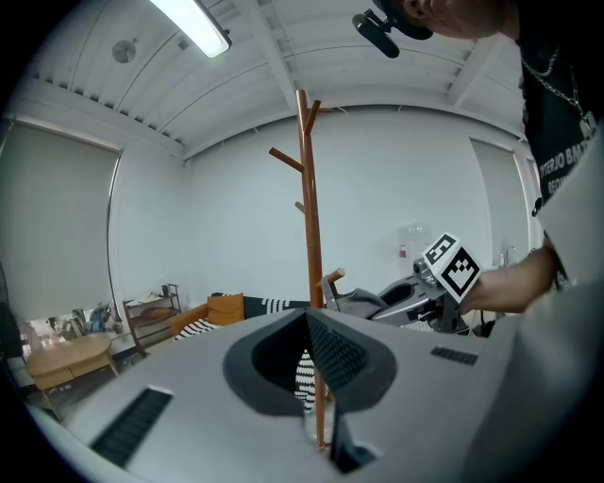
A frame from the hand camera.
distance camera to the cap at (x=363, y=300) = 0.7ft.
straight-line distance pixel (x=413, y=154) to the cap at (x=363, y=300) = 5.9ft.
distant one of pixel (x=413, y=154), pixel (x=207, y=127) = Pixel (x=207, y=127).
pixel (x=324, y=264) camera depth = 4.5ft.
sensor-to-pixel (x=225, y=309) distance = 4.6ft.
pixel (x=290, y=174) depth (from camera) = 4.8ft.
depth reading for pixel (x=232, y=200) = 5.4ft.
